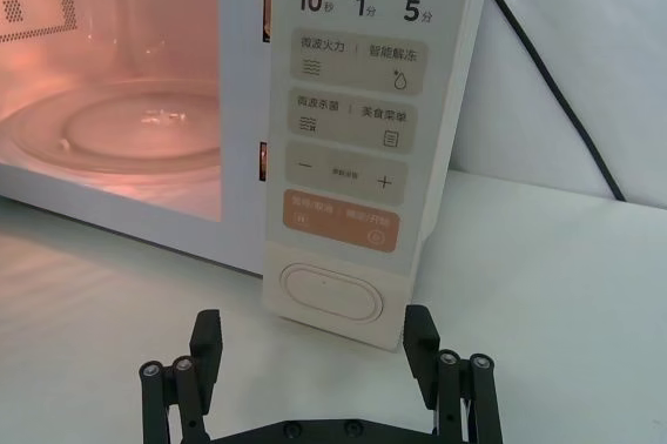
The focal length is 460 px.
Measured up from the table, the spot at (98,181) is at 44 millimeters.
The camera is 214 millimeters above the table.
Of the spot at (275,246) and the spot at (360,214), the spot at (275,246) is lower.
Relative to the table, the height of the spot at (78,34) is 99 millimeters.
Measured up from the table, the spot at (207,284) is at 0 millimeters.
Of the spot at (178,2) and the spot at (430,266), the spot at (178,2) is higher.
